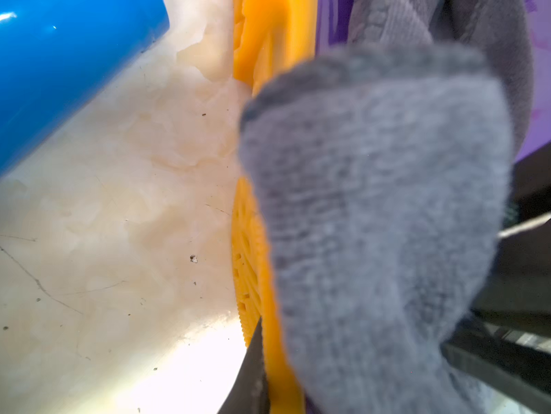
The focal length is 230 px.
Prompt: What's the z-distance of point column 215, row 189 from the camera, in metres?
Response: I'd say 0.139 m.

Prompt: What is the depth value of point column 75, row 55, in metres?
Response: It's roughly 0.100 m from the lens.

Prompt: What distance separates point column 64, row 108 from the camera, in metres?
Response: It's 0.113 m away.

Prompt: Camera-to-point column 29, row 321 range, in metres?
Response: I'd estimate 0.124 m.

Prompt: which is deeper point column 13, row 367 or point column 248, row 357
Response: Point column 13, row 367 is deeper.

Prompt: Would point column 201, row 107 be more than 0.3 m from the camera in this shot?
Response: no

